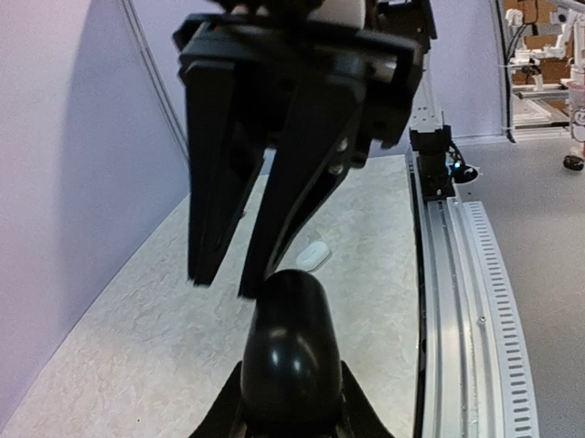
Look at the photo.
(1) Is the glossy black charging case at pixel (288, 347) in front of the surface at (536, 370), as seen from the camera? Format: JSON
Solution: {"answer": true}
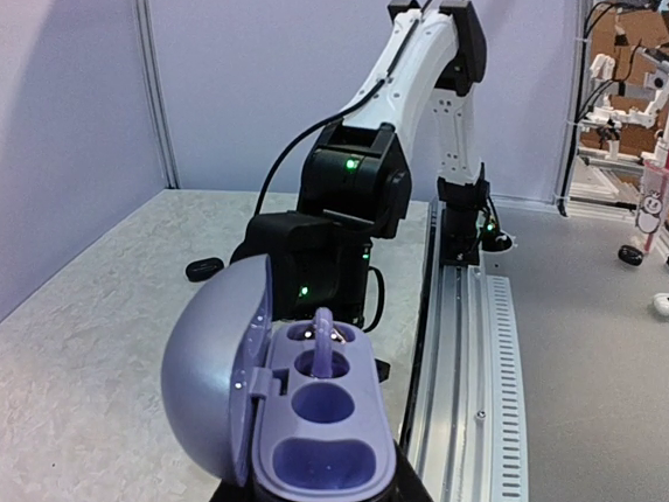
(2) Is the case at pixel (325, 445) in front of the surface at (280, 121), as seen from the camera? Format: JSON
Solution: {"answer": true}
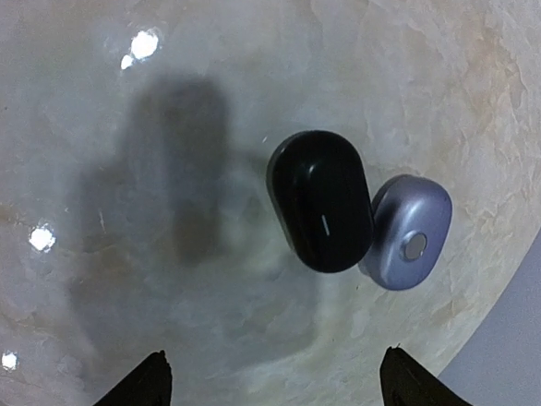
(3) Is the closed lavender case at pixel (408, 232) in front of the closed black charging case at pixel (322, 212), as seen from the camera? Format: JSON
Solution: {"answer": false}
